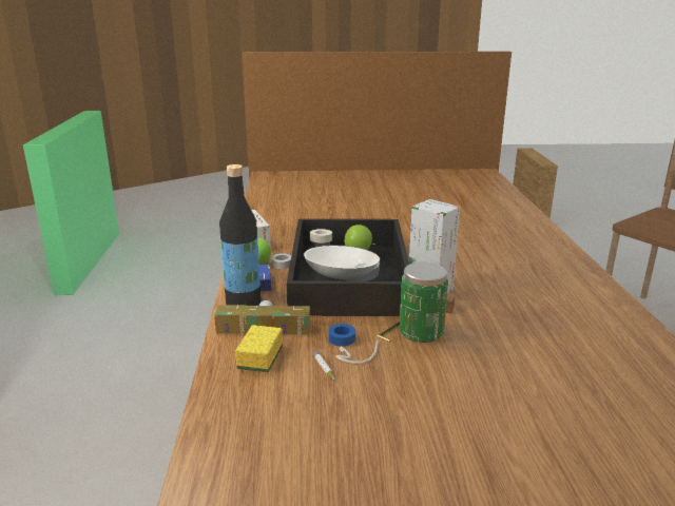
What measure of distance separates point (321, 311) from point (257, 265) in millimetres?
165

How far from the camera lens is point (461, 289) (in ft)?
4.521

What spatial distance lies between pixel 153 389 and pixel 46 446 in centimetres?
40.5

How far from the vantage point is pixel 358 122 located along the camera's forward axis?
221.2 cm

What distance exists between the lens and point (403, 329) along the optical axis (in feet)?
3.865

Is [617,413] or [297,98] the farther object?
[297,98]

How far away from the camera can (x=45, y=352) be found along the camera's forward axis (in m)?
2.498

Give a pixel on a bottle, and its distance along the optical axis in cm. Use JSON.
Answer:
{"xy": [239, 245], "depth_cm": 122.9}

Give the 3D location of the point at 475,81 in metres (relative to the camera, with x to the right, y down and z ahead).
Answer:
(0.492, -0.613, 2.175)

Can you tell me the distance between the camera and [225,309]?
3.940 ft

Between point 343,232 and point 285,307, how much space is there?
42.6 centimetres

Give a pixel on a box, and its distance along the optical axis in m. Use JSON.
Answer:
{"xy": [435, 235], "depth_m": 1.278}

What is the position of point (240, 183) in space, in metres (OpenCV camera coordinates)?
(-0.192, -0.137, 1.208)

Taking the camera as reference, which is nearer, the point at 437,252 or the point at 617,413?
the point at 617,413

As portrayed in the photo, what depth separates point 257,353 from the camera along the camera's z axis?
106.5 centimetres

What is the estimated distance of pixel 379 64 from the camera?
7.004 feet

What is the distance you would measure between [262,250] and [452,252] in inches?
17.58

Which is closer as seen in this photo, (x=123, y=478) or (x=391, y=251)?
(x=391, y=251)

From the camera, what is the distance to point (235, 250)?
1.233 metres
